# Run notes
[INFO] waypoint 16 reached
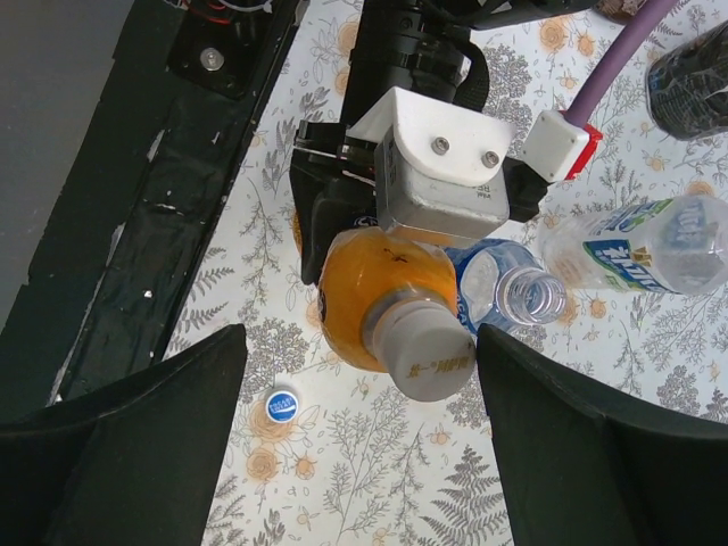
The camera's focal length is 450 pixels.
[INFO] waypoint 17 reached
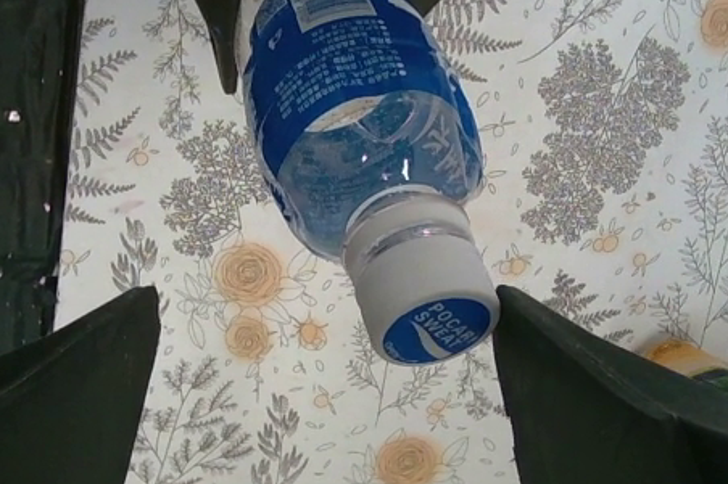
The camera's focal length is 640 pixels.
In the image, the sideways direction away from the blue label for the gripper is left.
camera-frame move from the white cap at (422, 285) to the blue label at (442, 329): 0.5 cm to the right, 0.9 cm down and 0.5 cm forward
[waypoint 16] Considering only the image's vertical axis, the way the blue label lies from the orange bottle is down.
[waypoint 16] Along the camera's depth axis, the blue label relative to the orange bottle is farther.
